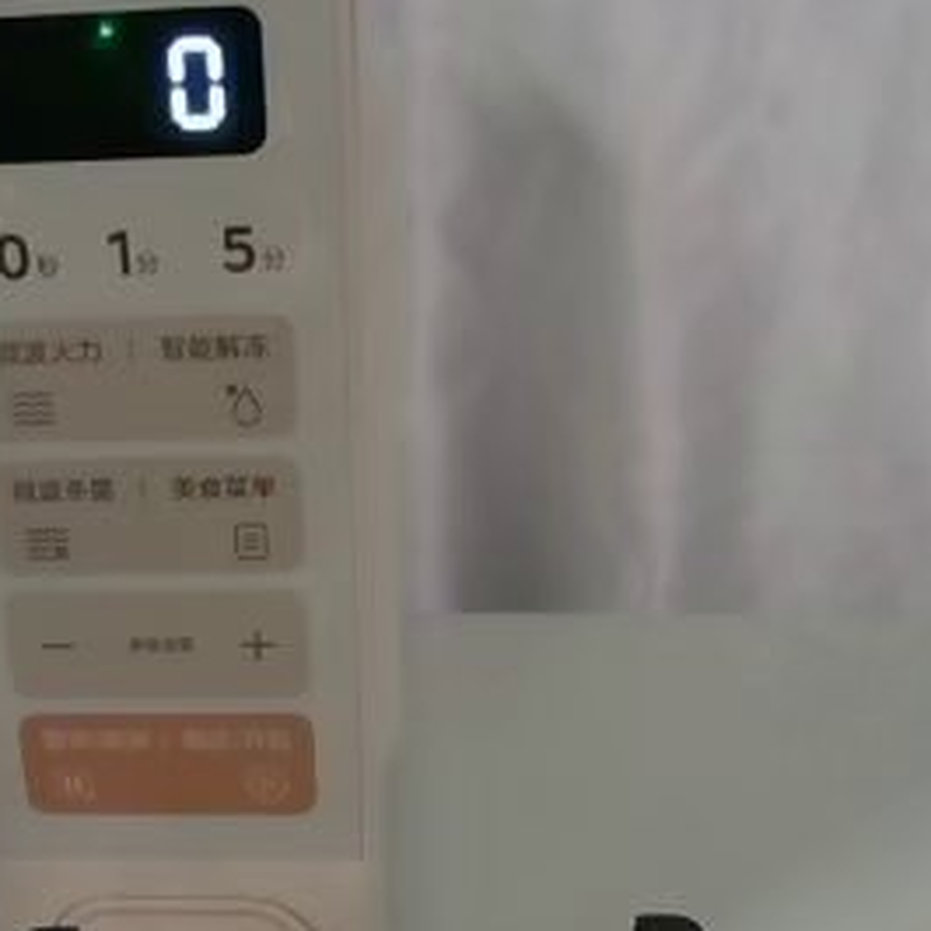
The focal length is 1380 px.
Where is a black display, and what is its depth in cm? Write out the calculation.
Position in the image: (110, 89)
Edges: (104, 11), (111, 157)
Apparent span = √((111 − 104)² + (157 − 11)²) = 146 px
Actual span ≈ 2.4 cm
Distance from the camera = focal length × actual span ÷ apparent span = 1380 × 2.4 ÷ 146 = 22.7 cm
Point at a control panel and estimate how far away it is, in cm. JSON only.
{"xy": [131, 407], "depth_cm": 25.0}
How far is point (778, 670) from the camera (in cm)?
48.5
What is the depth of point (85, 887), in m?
0.287
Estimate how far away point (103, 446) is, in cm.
25.3
